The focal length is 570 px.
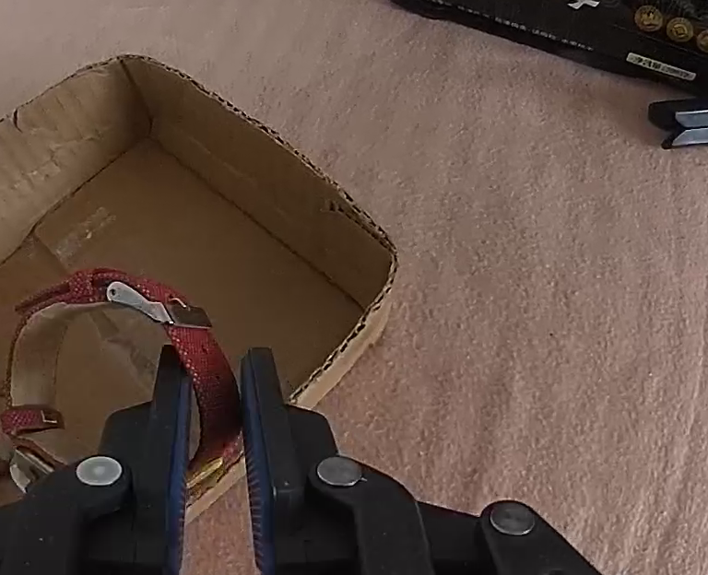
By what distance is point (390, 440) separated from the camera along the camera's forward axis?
0.724ft

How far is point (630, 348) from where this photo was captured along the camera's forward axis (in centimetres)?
23.7

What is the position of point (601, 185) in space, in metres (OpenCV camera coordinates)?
(0.131, -0.047, 0.272)

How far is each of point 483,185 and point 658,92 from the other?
0.483ft

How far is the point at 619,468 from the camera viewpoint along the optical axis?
21.5 centimetres

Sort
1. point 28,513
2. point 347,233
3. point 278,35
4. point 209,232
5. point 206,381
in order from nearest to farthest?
point 28,513 → point 206,381 → point 347,233 → point 209,232 → point 278,35

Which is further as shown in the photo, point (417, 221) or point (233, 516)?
point (417, 221)

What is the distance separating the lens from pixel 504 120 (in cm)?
28.7

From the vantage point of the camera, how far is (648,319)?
24.2 cm

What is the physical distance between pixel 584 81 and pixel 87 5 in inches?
13.19

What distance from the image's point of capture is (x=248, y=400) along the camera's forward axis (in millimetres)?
105

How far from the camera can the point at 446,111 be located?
0.289m

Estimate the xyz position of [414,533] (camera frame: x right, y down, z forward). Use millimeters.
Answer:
(10, 35, 75)

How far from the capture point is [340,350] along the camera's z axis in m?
0.169

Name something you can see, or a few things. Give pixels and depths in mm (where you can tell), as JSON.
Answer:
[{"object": "open cardboard box", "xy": [274, 145], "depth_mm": 201}, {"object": "red-strapped watch", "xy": [127, 310]}]

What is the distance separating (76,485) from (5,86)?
32.9cm

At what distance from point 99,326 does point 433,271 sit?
148 mm

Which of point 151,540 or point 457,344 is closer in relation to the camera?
point 151,540
